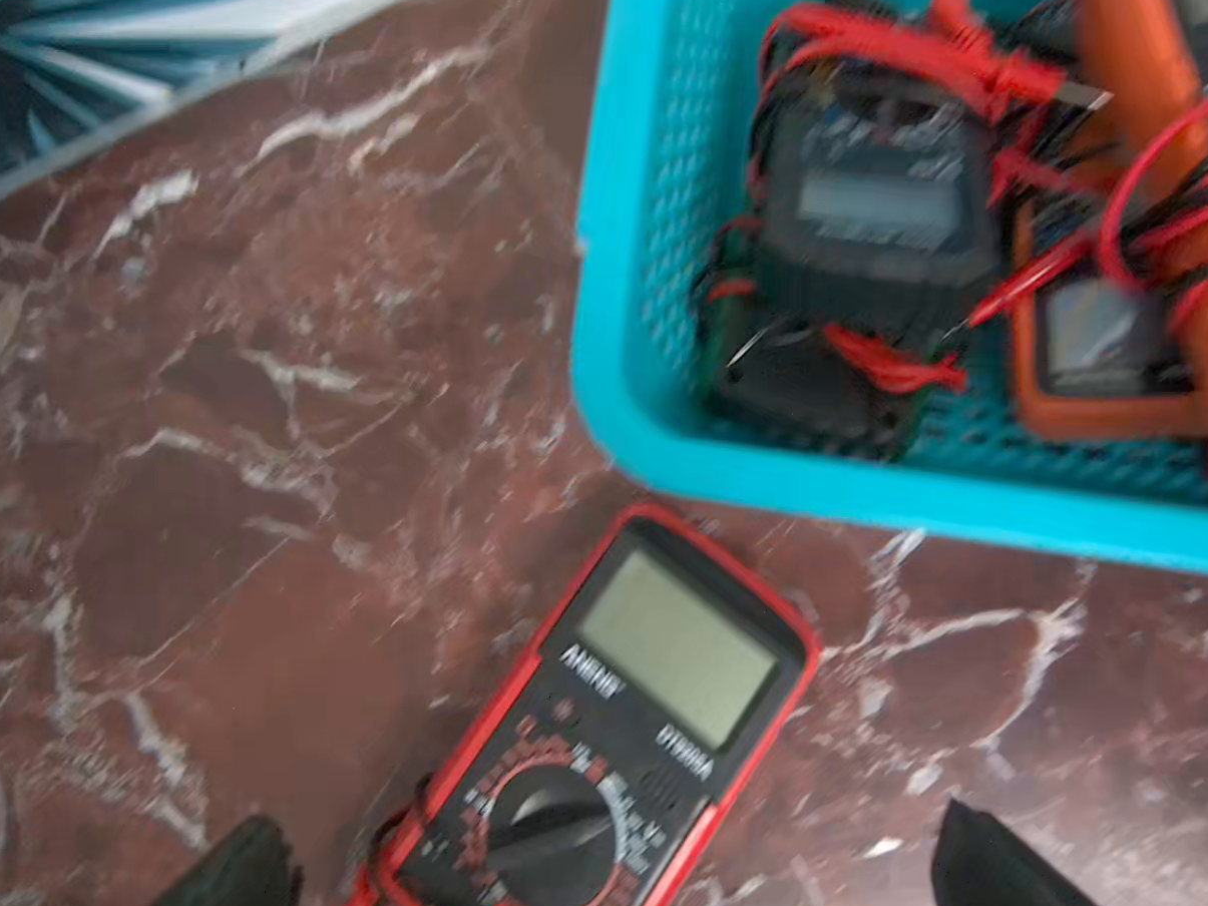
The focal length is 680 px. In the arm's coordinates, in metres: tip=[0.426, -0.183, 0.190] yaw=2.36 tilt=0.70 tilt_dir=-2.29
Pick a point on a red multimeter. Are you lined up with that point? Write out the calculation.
Red multimeter: pixel (592, 778)
Spot straight below the gripper: (637, 717)
Error right in the image ≈ -0.016 m
Error up in the image ≈ -0.018 m
Image right, in the arm's axes = (cos(yaw), sin(yaw)) = (cos(2.36), sin(2.36)) = (-0.710, 0.704)
Image up, in the arm's axes = (-sin(yaw), cos(yaw)) = (-0.704, -0.710)
Move = error right * image right + error up * image up = -0.016 * (-0.710, 0.704) + (-0.018) * (-0.704, -0.710) = (0.024, 0.002) m
Target = tip + move = (0.426, -0.183) + (0.024, 0.002) = (0.450, -0.181) m
Length of the move = sqrt(0.024^2 + 0.002^2) = 0.024 m
Lined up (within 0.02 m)? 0.024 >= 0.02, so no
